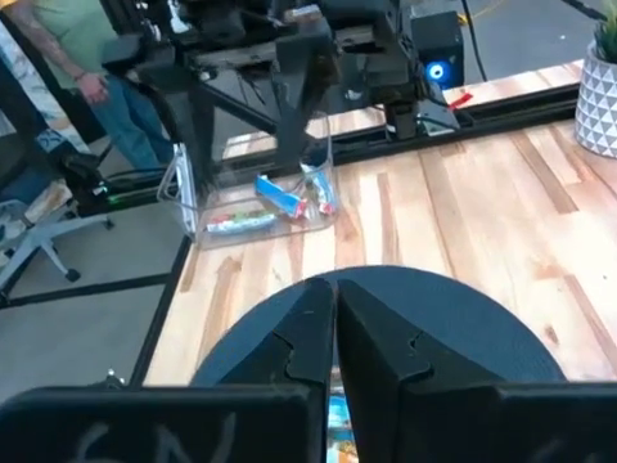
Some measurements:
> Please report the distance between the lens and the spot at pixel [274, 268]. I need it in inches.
23 in
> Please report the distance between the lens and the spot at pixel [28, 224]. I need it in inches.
88 in
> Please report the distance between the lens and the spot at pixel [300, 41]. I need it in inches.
9 in
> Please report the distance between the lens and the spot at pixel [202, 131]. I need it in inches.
11 in
